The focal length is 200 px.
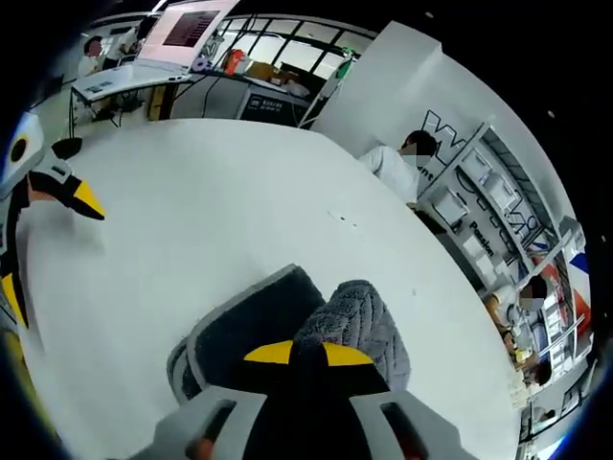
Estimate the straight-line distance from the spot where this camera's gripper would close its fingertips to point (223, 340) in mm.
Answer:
86

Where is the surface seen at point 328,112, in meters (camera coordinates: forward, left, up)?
(2.128, -0.251, 1.672)

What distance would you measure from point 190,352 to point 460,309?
72.2 centimetres

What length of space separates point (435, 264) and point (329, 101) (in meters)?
2.377

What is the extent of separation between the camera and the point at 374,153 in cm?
123.5

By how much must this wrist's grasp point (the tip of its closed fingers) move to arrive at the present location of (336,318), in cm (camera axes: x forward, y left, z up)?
(0.1, -0.8, 0.6)

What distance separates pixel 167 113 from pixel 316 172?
533 millimetres

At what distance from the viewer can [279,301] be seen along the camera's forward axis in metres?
0.192

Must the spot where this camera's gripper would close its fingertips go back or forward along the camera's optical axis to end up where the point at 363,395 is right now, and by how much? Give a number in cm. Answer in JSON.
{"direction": "back", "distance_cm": 7.2}

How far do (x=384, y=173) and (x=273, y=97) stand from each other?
4.701 feet

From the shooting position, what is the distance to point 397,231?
575 mm

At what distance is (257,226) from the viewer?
0.291m

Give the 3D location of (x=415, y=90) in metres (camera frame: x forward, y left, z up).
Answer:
(1.574, -1.242, 1.803)

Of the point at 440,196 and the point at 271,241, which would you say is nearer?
the point at 271,241

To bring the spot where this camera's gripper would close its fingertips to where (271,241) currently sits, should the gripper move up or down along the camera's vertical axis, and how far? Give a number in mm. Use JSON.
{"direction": "up", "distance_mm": 62}

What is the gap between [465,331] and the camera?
44.4cm

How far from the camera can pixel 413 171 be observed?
1298mm

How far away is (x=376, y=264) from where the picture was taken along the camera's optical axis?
1.281ft

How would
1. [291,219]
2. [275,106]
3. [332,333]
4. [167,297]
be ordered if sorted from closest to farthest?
[332,333], [167,297], [291,219], [275,106]

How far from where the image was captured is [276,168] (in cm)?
43.9

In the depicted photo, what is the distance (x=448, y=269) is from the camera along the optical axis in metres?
0.663

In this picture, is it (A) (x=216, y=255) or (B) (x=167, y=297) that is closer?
(B) (x=167, y=297)

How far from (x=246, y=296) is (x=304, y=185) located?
0.330 m

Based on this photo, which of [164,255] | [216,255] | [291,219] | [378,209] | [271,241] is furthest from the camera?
[378,209]

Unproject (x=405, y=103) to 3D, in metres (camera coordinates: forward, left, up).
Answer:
(1.716, -1.137, 1.667)

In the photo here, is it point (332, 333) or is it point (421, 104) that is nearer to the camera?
point (332, 333)

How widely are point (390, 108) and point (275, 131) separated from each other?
2.021m
